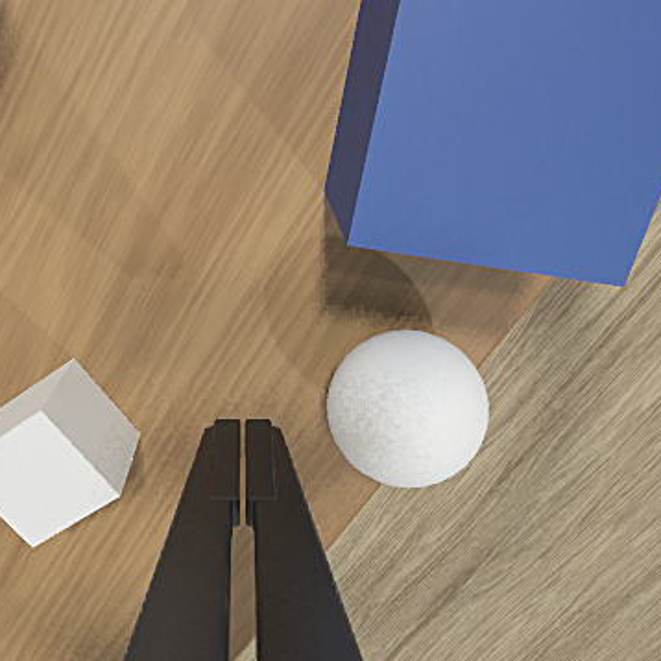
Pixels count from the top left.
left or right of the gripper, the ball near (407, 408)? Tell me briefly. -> Right, no doubt.
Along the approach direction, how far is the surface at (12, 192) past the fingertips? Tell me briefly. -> Roughly 1.6 inches.
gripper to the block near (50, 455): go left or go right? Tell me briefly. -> The block near (50, 455)? left.
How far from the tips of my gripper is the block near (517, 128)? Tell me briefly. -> 3.3 inches away.
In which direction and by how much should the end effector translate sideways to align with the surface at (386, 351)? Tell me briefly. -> Probably 1.4 inches right.
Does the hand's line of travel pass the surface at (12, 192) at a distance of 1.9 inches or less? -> no
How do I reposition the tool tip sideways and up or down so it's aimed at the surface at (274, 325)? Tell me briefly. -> You'd go 0.3 inches right and 0.4 inches up.
